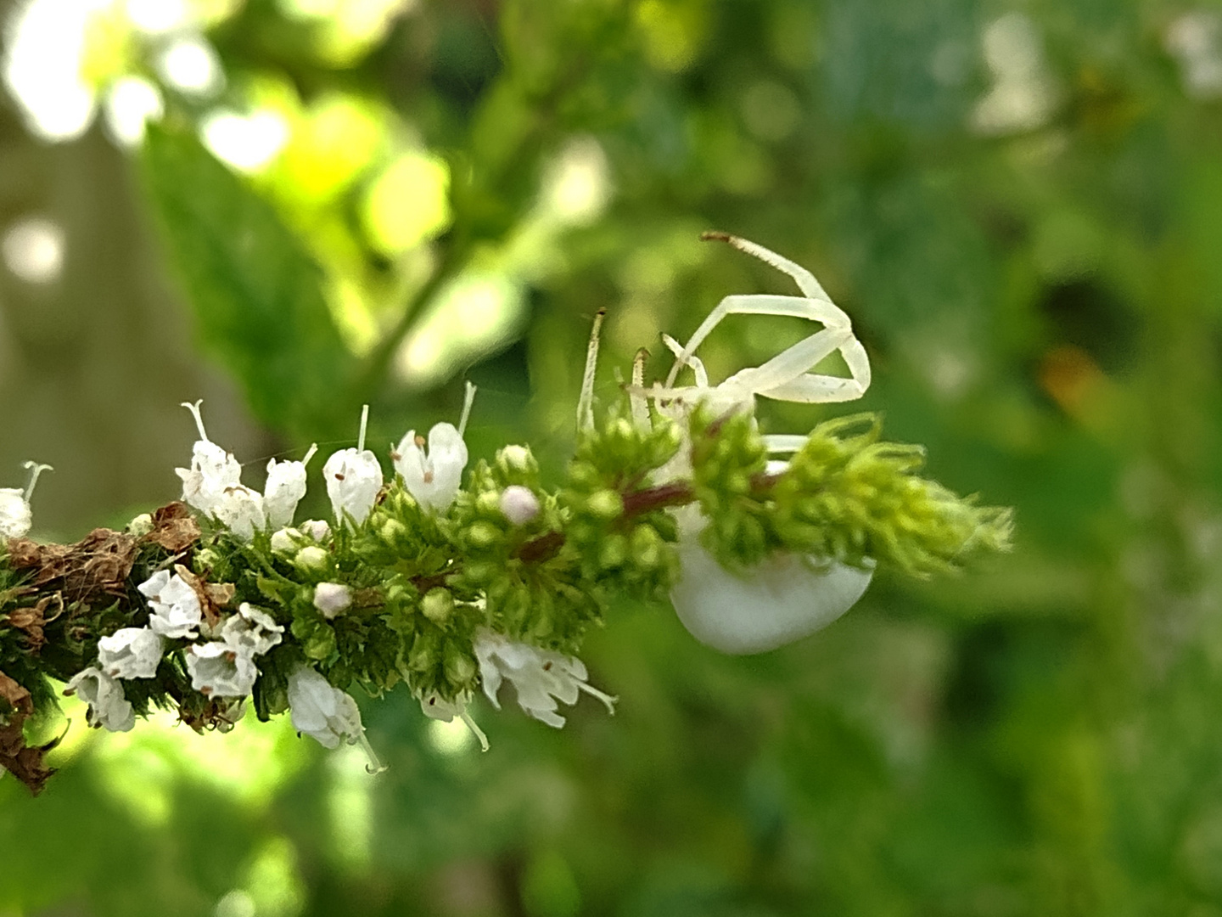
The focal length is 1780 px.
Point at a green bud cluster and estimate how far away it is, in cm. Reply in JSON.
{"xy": [877, 505], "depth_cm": 6.7}
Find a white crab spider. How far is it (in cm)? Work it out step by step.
Position in the image: (782, 375)
Endpoints: (753, 244), (753, 650)
Apparent size = 650 − 244 = 406 px
Actual size ≈ 1.6 cm
Distance from the camera = focal length × actual size / apparent size = 1780 × 1.6 / 406 = 7.0 cm
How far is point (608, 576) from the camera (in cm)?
6.7
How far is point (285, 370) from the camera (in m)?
0.120
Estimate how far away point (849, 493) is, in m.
0.067
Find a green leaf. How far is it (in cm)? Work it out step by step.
Position in the image: (249, 285)
Endpoints: (155, 126), (329, 432)
Apparent size = √((329 − 155)² + (432 − 126)²) = 352 px
Actual size ≈ 2.3 cm
Distance from the camera = focal length × actual size / apparent size = 1780 × 2.3 / 352 = 11.6 cm
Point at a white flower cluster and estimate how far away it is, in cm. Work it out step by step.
Position in the image: (308, 550)
Endpoints: (5, 531), (572, 658)
Apparent size = √((572 − 5)² + (658 − 531)²) = 581 px
Actual size ≈ 2.3 cm
Distance from the camera = focal length × actual size / apparent size = 1780 × 2.3 / 581 = 7.0 cm
